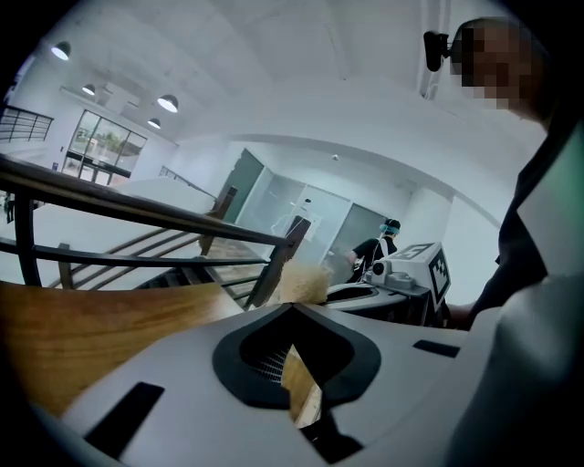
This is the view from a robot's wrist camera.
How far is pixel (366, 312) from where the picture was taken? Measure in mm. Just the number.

112

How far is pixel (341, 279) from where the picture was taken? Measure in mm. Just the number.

2944

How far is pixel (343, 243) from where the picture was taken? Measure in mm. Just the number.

3050

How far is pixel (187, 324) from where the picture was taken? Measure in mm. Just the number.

337

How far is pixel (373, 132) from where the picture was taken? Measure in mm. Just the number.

1138

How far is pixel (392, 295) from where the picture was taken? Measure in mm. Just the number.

129

